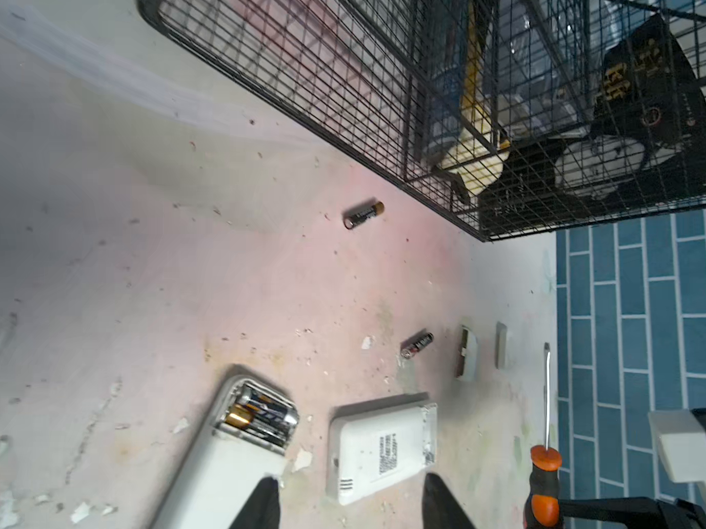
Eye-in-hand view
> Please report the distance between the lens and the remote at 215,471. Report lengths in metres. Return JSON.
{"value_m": 0.167}
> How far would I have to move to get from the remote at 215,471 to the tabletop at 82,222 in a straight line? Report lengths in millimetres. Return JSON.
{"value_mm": 128}
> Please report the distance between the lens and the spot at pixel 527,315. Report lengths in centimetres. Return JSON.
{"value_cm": 55.0}
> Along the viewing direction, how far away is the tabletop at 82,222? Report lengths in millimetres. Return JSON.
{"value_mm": 156}
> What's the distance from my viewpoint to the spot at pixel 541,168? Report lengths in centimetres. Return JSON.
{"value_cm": 38.0}
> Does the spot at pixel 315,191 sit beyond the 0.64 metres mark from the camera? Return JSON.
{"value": false}
